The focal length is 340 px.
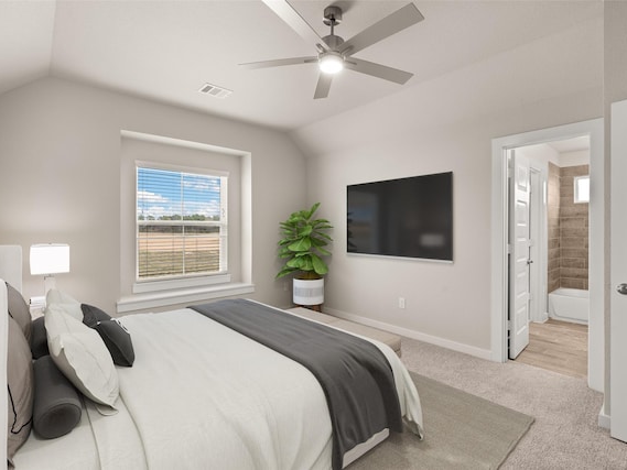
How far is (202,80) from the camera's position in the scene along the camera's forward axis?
10.7ft

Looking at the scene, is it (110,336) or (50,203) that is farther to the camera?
(50,203)

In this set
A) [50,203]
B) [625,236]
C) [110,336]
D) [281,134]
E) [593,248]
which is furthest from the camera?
[281,134]

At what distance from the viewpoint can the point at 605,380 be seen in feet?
7.21

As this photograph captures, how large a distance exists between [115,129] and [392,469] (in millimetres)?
3893

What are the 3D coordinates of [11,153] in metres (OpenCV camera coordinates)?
(-2.70, -0.73, 3.04)

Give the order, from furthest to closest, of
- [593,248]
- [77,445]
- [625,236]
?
1. [593,248]
2. [625,236]
3. [77,445]

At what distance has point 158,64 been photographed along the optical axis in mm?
2947

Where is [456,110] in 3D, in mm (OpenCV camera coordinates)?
(1474, -1281, 3502)

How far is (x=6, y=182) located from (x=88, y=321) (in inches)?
82.5

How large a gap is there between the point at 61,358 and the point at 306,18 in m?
2.42

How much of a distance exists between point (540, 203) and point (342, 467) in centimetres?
464

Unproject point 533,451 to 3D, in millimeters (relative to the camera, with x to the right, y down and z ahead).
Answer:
(1294, 1274, 1999)

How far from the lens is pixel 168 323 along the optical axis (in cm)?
250

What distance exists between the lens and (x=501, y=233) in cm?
331

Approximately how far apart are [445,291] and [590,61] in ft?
7.76

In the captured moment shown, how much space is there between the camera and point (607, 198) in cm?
216

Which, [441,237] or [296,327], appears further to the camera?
[441,237]

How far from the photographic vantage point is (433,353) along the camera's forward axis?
357cm

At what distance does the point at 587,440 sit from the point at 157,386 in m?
2.52

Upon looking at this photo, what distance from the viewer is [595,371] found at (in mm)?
2765

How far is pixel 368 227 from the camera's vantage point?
14.9ft

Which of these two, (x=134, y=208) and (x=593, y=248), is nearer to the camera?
(x=593, y=248)
